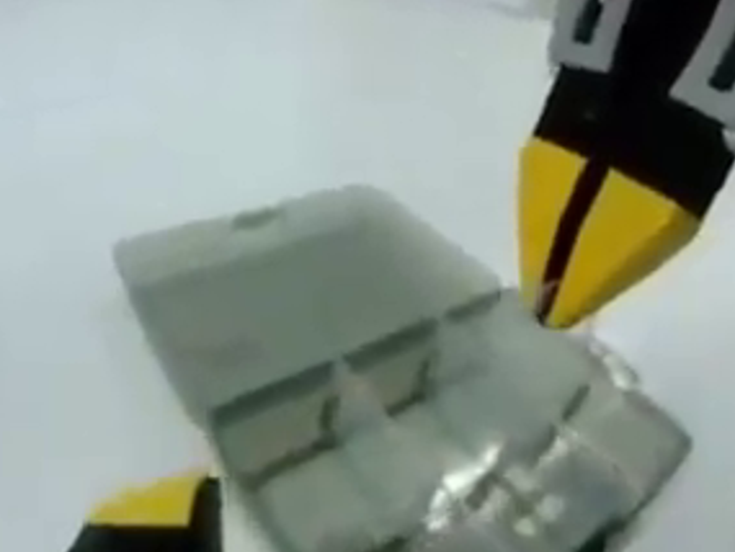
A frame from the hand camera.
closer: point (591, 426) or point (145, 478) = point (145, 478)
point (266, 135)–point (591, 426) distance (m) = 0.322
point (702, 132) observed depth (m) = 0.104
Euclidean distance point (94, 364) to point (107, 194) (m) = 0.140
